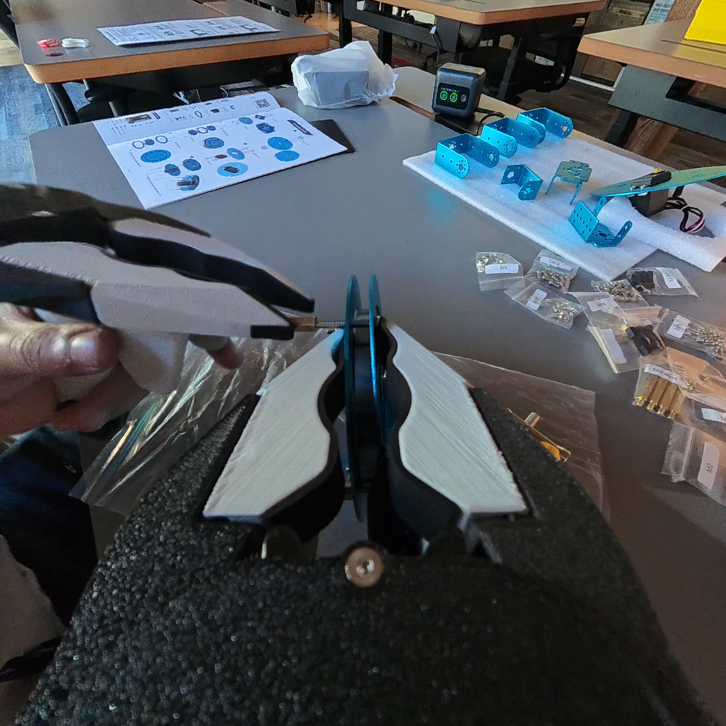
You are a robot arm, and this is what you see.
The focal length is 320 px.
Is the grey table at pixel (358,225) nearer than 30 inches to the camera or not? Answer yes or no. Yes
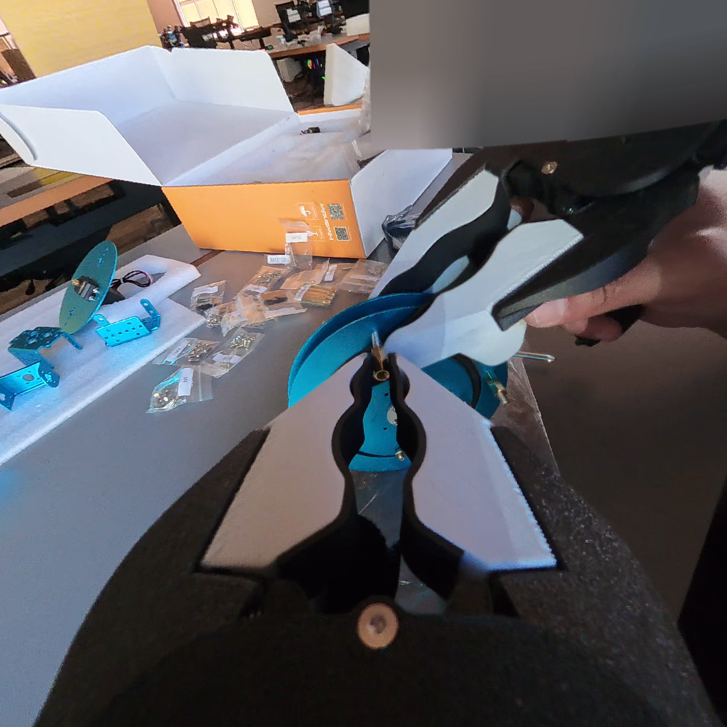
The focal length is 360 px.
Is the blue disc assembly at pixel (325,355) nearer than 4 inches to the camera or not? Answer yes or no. No
